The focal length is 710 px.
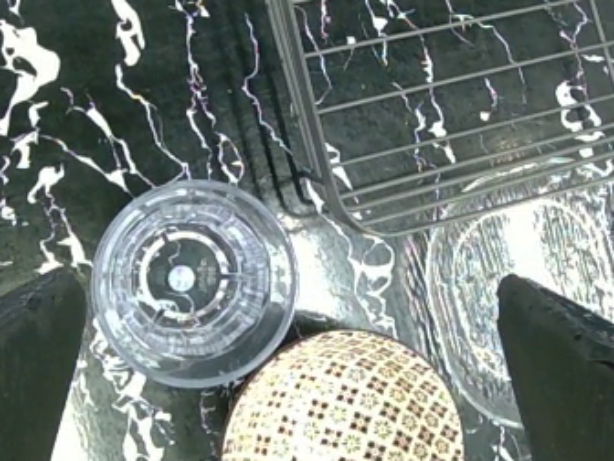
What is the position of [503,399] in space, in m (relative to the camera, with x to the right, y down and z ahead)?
(0.113, 0.097, 0.415)

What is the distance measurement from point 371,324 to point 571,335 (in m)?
0.289

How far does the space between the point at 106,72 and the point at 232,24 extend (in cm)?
7.3

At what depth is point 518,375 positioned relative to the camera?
0.450 feet

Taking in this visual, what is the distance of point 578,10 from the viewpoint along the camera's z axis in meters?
0.434

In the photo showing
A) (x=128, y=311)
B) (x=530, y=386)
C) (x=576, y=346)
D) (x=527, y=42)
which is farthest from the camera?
(x=527, y=42)

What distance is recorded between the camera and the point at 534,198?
1.384 ft

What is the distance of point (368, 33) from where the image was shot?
0.402 meters

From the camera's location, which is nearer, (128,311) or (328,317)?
(128,311)

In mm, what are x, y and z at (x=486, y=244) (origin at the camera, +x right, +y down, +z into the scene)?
(104, 8, 415)

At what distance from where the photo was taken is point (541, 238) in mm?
423

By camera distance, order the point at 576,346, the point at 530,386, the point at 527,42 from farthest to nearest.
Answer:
1. the point at 527,42
2. the point at 530,386
3. the point at 576,346

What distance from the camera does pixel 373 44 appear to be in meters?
0.402

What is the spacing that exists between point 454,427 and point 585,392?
24.7cm

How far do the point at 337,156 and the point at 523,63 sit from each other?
0.130m

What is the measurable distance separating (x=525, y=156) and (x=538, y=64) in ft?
0.187

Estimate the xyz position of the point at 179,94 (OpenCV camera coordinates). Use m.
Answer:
(-0.068, -0.073, 0.377)

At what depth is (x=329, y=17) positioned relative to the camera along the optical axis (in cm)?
39.7

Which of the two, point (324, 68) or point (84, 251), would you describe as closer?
point (84, 251)

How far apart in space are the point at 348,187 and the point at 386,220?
29mm

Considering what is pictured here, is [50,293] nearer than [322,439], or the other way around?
[50,293]

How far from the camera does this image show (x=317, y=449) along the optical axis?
316 millimetres

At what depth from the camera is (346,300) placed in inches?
15.55
